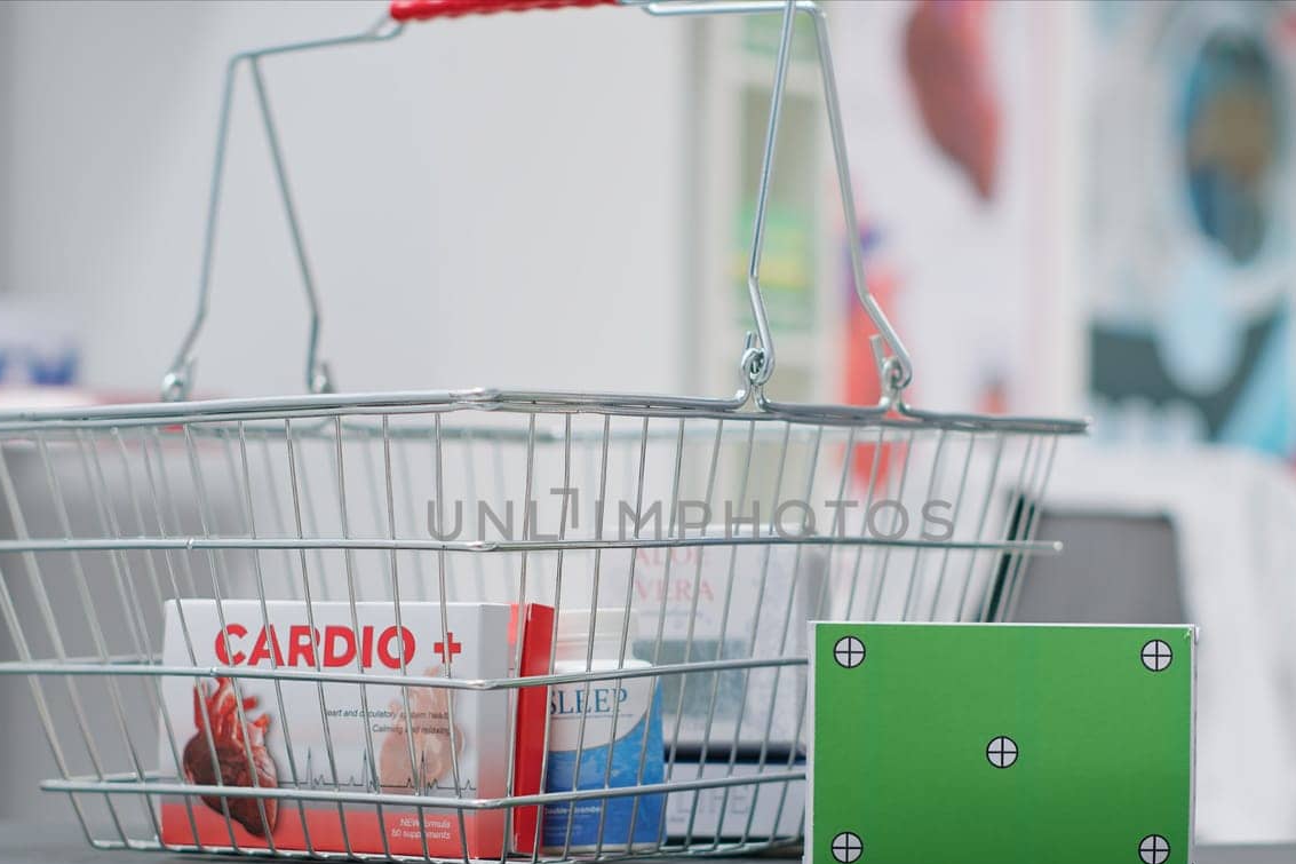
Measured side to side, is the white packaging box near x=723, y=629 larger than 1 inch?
Yes
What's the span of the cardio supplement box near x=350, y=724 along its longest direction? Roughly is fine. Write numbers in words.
Five inches
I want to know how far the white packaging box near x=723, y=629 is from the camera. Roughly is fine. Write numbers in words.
Thirty-nine inches
